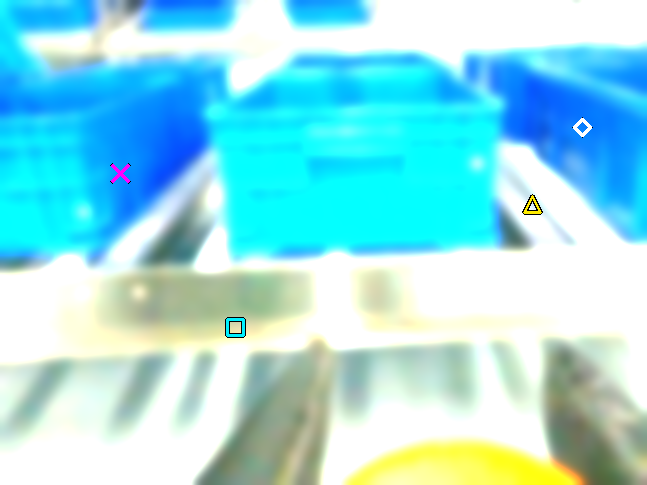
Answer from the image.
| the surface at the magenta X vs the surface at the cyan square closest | the surface at the cyan square |
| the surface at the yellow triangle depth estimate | 72 centimetres |
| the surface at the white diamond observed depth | 78 centimetres |
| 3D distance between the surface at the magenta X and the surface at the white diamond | 63 centimetres |
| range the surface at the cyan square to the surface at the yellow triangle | 40 centimetres |
